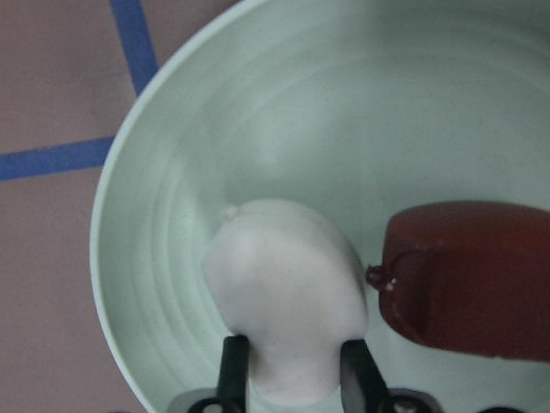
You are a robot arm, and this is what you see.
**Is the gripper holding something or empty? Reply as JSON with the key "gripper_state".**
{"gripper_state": "holding something"}

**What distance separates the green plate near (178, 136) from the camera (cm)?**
about 15.9cm

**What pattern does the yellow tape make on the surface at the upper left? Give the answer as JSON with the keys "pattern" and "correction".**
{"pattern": "lines that meet near the rim of the dish", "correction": "the lines are blue, not yellow"}

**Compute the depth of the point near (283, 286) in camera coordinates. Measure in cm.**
about 15.6cm

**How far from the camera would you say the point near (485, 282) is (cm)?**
about 13.0cm

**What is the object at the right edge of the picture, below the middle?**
It is a smooth, dark red object with a small nub on its left end, possibly a toy food item.

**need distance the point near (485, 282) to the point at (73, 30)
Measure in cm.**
about 14.6cm

